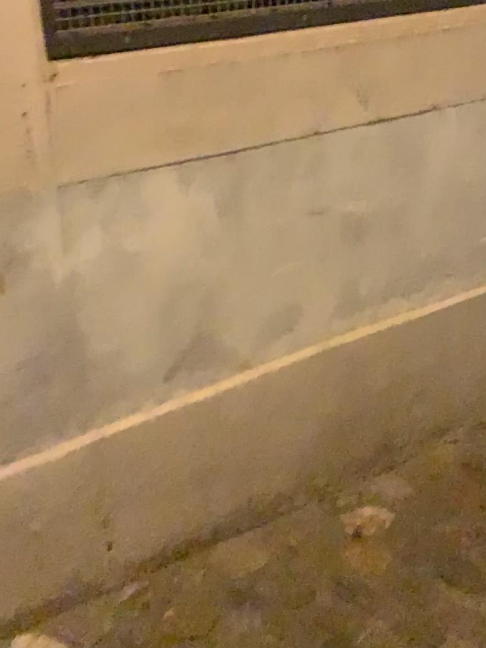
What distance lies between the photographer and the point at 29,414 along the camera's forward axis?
1686 millimetres

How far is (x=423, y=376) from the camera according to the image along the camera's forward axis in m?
2.20

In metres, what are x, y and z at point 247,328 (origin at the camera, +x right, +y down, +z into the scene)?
(0.01, 0.01, 1.90)

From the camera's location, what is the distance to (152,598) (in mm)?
1852

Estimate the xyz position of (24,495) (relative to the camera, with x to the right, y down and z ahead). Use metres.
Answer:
(-0.35, 0.28, 1.71)

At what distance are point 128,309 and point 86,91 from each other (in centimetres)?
38

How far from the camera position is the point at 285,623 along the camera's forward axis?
1805 millimetres

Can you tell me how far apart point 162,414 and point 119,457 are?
0.34ft

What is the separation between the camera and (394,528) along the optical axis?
2034 millimetres

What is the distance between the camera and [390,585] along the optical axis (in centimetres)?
188

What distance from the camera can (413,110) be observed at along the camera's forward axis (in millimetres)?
1973

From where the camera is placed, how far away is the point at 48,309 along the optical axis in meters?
1.65

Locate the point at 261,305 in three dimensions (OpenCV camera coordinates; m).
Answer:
(0.04, -0.04, 1.91)

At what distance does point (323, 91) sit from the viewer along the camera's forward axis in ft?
6.01
